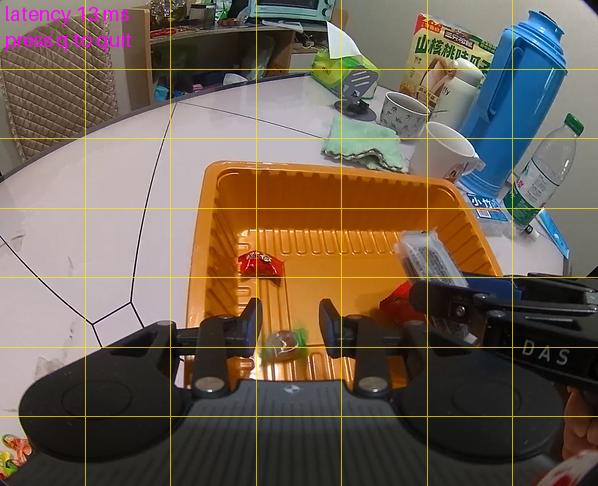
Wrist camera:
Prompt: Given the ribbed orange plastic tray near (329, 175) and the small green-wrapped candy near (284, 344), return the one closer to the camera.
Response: The small green-wrapped candy.

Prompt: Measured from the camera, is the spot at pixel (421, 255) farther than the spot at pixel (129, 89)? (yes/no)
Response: No.

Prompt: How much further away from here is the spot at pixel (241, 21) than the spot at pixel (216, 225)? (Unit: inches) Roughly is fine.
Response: 24in.

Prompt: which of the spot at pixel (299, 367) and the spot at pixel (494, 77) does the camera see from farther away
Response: The spot at pixel (494, 77).

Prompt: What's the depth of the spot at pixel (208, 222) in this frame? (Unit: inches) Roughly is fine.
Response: 8in.

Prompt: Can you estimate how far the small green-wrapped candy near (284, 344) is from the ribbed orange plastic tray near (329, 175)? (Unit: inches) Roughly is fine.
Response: 6in.

